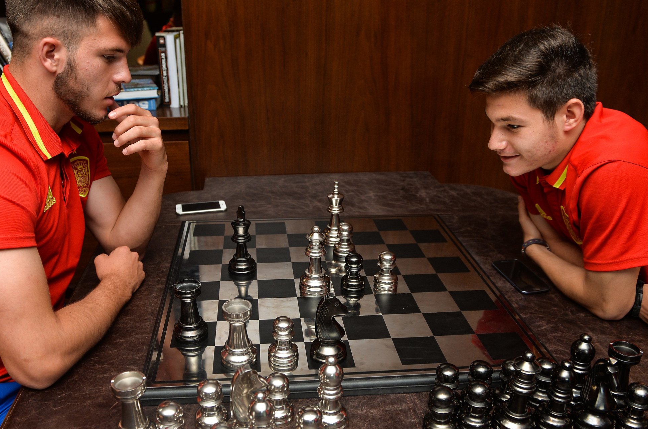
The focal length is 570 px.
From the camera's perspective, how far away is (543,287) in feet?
5.10

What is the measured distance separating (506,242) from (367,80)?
1.37 m

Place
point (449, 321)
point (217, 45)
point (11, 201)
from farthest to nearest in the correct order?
1. point (217, 45)
2. point (449, 321)
3. point (11, 201)

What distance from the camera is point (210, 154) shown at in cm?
294

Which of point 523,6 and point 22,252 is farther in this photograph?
point 523,6

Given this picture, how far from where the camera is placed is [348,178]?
2.61m

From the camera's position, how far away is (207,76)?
282cm

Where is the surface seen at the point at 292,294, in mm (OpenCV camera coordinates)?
(-86, 216, 1535)

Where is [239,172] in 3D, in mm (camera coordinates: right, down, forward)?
(-448, -225, 2996)

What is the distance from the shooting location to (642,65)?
314 cm

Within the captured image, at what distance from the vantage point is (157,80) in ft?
10.4

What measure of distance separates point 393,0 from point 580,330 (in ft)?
6.49

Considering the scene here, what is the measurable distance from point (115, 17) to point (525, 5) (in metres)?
2.21

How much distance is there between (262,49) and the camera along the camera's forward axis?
2797mm

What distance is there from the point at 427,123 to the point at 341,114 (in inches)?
18.5

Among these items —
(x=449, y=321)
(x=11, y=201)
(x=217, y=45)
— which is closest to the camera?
(x=11, y=201)

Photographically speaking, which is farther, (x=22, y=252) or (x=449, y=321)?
(x=449, y=321)

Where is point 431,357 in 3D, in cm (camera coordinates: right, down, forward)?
(24, 32, 126)

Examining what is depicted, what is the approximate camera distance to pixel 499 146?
1660 millimetres

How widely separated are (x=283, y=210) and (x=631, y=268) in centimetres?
117

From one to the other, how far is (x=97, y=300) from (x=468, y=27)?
234 cm

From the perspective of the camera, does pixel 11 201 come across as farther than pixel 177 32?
No

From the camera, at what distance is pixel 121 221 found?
175 centimetres
